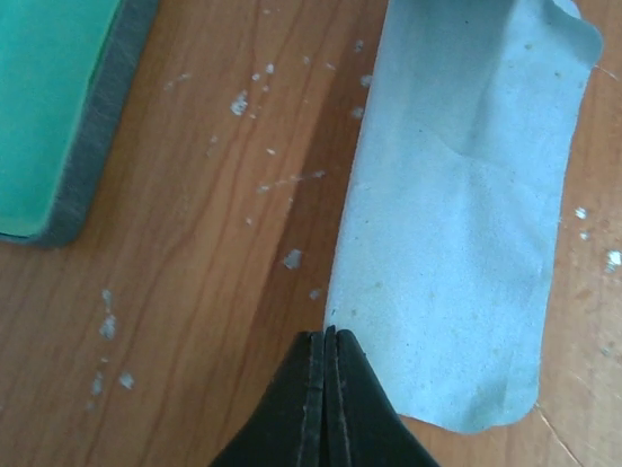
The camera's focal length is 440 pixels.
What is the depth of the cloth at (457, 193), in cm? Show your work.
True size ≈ 6.3 cm
Endpoints: (352, 174), (559, 213)
Size in pixels = √((559 - 352)² + (213 - 174)²) = 211 px
Depth = focal length · true size / size in pixels = 440 · 6.3 / 211 = 13.1 cm
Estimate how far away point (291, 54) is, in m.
0.154
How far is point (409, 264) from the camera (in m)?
0.122
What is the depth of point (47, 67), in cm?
16.1
